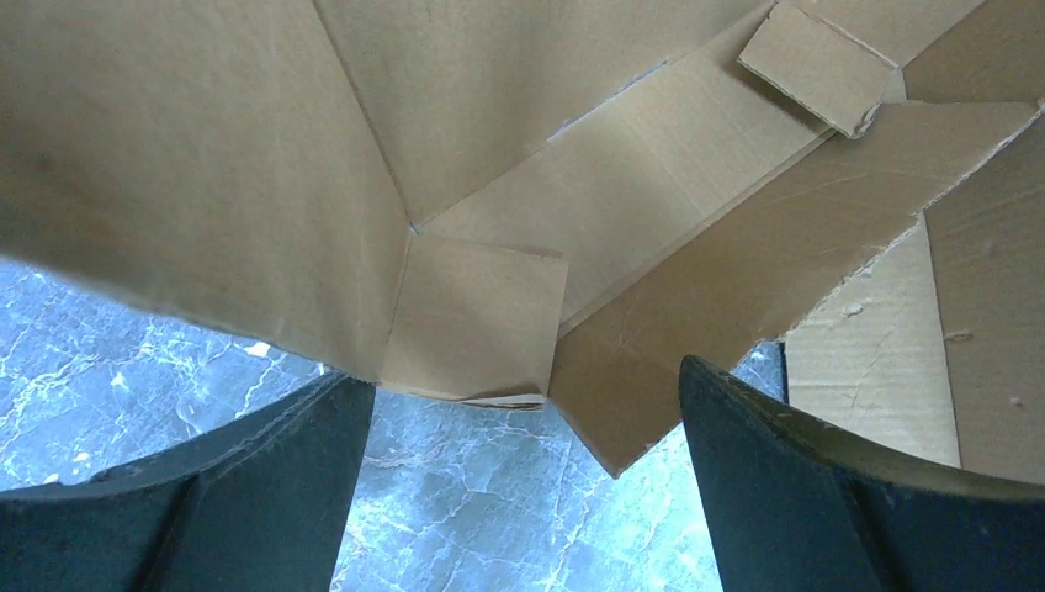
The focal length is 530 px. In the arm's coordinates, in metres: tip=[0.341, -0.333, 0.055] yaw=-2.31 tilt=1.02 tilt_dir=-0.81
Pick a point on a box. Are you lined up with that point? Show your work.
Box: at (498, 197)
Where the gripper would land, going straight down: (518, 364)
Offset right in the picture ~ -0.006 m
Offset up in the picture ~ 0.060 m
Picture right, in the arm's axes = (cos(yaw), sin(yaw)) = (cos(-2.31), sin(-2.31)) = (-0.674, -0.739)
Picture up, in the arm's axes = (-sin(yaw), cos(yaw)) = (0.739, -0.674)
Move = offset right * picture right + offset up * picture up = -0.006 * (-0.674, -0.739) + 0.060 * (0.739, -0.674) = (0.048, -0.036) m
Target = tip + move = (0.341, -0.333) + (0.048, -0.036) = (0.389, -0.369) m
Length of the move = sqrt(0.048**2 + (-0.036)**2) = 0.060 m
Lined up (within 0.02 m)? 0.060 >= 0.02, so no
